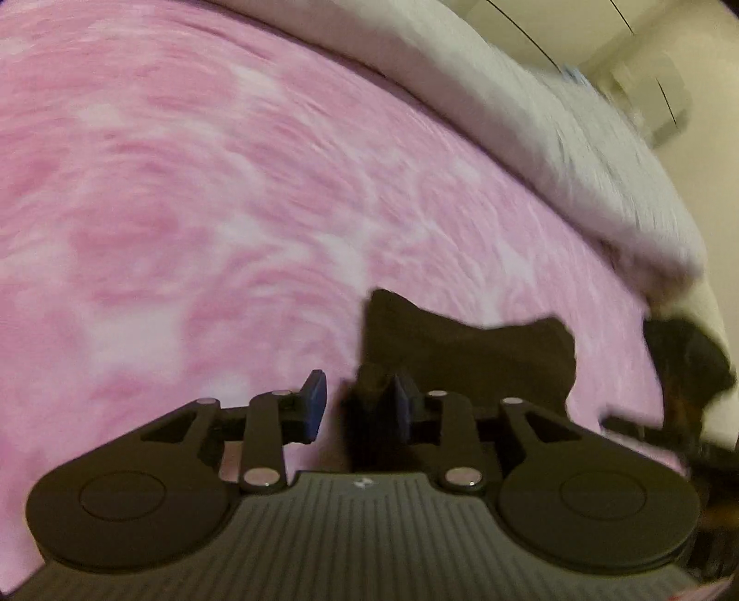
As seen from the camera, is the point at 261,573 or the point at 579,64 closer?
the point at 261,573

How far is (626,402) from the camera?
0.462m

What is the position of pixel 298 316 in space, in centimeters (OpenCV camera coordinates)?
(-4.0, 0.9, 19.4)

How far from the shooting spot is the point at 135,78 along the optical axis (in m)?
0.182

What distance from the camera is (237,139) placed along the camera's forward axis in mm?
220

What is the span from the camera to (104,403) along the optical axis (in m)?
0.112

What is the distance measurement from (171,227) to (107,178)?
0.185 ft

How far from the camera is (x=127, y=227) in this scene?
5.89 inches

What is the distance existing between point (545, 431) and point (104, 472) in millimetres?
108

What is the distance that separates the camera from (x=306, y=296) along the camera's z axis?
204mm

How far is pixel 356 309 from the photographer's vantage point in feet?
0.722

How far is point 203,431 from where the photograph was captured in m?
0.076

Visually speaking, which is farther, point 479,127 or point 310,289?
point 479,127

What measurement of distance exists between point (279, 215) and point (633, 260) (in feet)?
2.965

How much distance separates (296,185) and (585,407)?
0.413m

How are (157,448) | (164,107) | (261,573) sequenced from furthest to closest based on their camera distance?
(164,107) > (157,448) > (261,573)

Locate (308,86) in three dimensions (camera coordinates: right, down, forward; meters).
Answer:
(-0.061, -0.224, 0.304)

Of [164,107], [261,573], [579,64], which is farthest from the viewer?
[579,64]

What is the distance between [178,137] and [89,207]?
8.3cm

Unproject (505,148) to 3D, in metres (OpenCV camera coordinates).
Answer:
(0.213, -0.235, 0.460)

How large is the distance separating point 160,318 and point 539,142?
554mm

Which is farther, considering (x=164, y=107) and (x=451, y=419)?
(x=164, y=107)

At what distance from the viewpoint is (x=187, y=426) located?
83 mm
